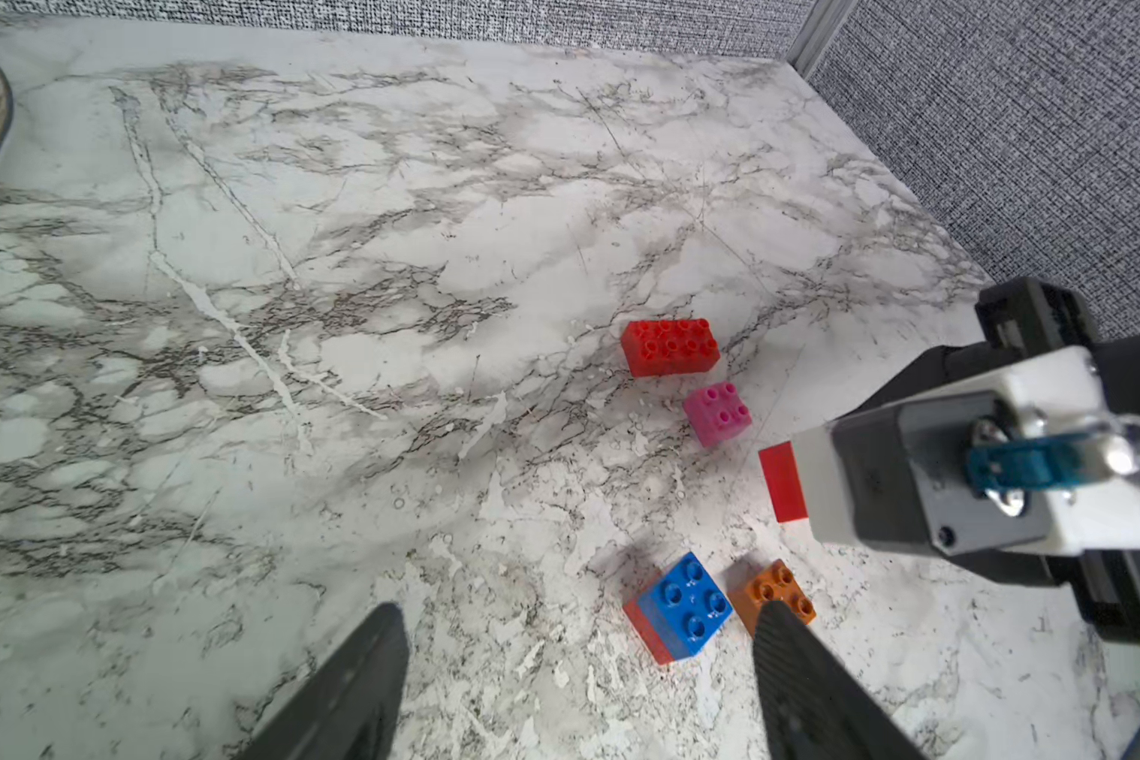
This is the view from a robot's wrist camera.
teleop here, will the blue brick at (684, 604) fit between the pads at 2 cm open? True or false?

False.

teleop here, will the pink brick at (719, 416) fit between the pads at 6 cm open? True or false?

True.

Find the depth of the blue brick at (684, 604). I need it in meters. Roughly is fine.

0.23 m.

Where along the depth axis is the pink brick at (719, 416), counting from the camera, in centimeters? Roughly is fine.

31 cm.

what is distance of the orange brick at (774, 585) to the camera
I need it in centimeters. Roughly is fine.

27 cm.

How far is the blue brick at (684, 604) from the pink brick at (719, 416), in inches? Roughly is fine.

4 in.

